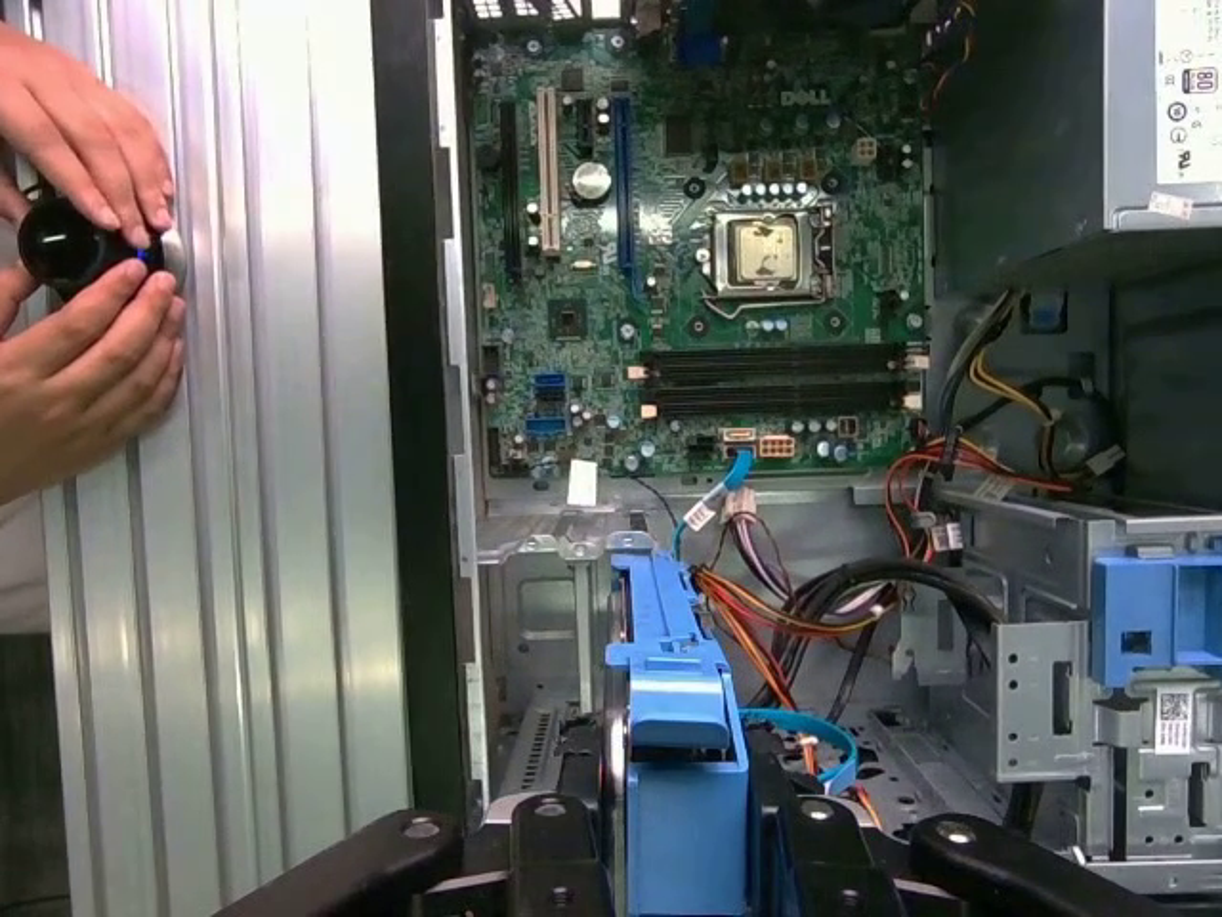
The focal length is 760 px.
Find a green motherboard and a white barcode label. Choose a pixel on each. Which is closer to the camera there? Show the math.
Green motherboard: at (701, 234), depth ≈ 41.4 cm
White barcode label: at (1173, 717), depth ≈ 27.9 cm
Depths: 27.9 < 41.4
Closer: white barcode label
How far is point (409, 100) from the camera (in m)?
0.257
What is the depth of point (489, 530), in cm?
35.3
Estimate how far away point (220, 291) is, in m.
0.436
